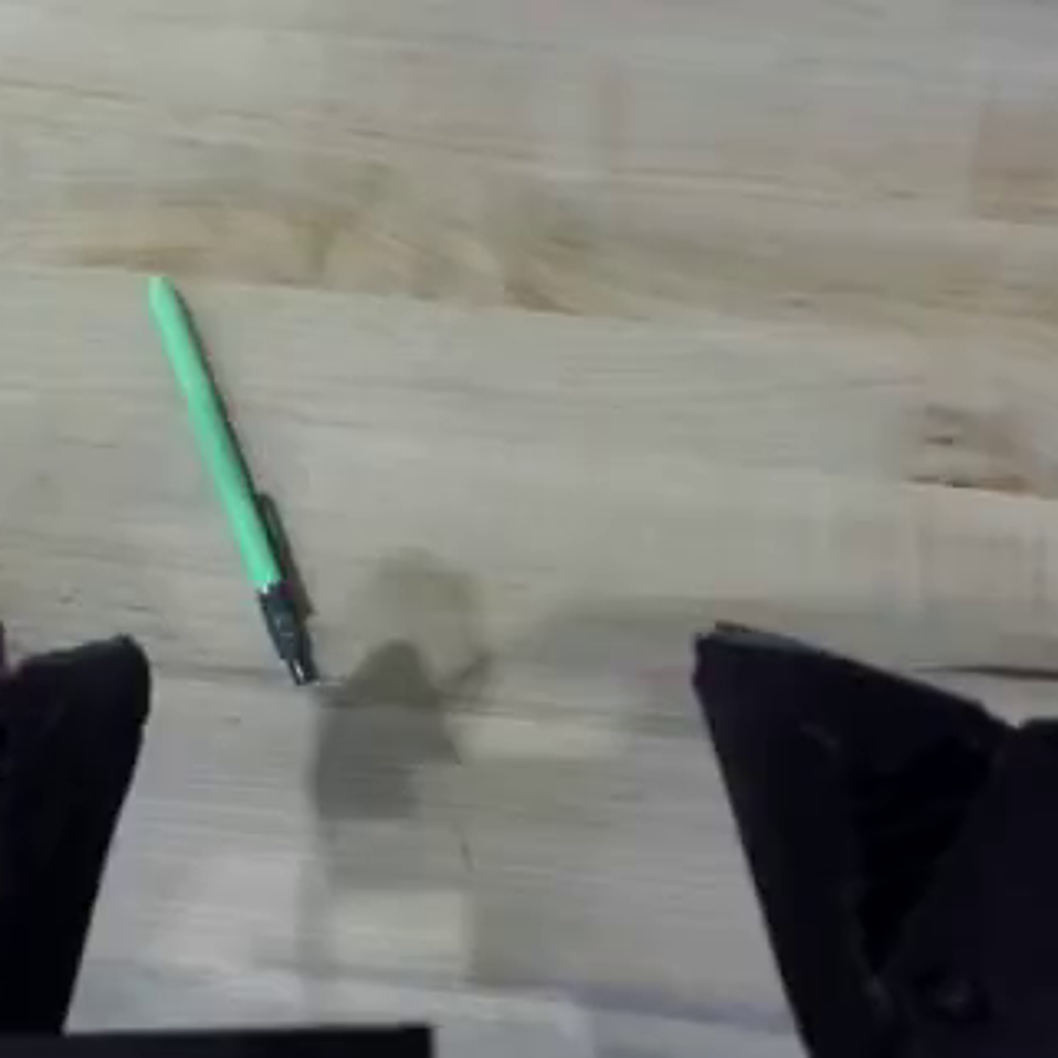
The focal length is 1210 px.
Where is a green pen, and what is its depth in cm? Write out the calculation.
Location: (248, 509)
Edge pixels: (161, 278), (313, 679)
Apparent span = sqrt((313 - 161)^2 + (679 - 278)^2) = 429 px
True span: about 14.5 cm
Depth = focal length * true span / apparent span = 1210 * 14.5 / 429 = 40.9 cm
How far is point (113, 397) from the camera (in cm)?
41.2
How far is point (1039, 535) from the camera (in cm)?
38.9
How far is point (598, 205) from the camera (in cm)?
40.7
